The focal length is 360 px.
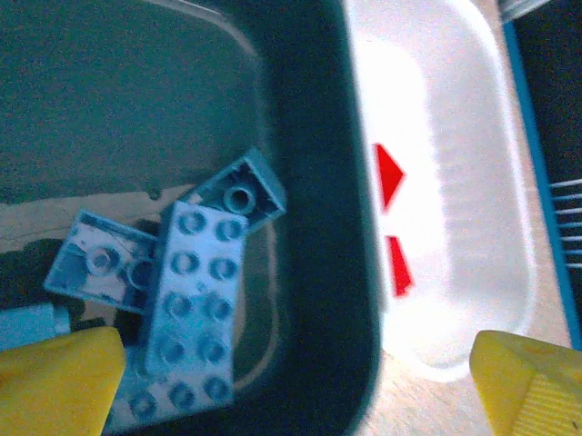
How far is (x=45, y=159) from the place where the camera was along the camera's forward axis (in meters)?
0.15

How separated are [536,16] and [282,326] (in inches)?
20.56

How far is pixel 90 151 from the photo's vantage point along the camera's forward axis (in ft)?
0.53

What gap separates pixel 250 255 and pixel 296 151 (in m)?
0.06

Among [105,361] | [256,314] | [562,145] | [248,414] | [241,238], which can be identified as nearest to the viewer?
[105,361]

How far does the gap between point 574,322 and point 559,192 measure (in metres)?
0.17

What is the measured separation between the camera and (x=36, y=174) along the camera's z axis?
5.80 inches

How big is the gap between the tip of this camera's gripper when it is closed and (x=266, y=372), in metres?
0.11

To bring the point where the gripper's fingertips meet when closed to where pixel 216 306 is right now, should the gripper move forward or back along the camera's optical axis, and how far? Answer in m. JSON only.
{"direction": "forward", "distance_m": 0.044}

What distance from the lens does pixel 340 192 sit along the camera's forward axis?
0.18 metres

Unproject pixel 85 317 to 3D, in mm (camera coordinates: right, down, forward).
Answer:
(-89, 43, 151)

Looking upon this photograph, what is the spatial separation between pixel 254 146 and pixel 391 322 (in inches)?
4.80

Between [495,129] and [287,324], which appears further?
[495,129]

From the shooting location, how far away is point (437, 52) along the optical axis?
0.28m

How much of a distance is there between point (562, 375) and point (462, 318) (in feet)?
0.71

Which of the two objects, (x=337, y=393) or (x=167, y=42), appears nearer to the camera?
(x=337, y=393)

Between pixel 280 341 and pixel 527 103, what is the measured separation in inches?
18.93

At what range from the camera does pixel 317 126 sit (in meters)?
0.19

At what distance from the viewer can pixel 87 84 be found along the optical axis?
0.532 ft

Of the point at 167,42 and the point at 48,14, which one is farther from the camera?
the point at 167,42

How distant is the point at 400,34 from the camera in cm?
27.1

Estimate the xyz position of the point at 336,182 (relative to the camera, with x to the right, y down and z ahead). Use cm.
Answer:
(2.3, -1.8, 18.0)

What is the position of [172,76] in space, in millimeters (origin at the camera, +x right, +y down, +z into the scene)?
(-62, -74, 185)

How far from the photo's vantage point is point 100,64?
16.6cm

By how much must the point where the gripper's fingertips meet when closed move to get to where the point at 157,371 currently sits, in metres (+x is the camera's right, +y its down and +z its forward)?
(-0.049, 0.021, 0.033)

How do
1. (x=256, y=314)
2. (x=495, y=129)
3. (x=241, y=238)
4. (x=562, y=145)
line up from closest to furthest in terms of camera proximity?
(x=241, y=238)
(x=256, y=314)
(x=495, y=129)
(x=562, y=145)

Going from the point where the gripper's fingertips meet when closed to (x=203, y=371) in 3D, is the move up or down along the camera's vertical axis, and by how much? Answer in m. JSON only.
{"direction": "down", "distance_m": 0.035}
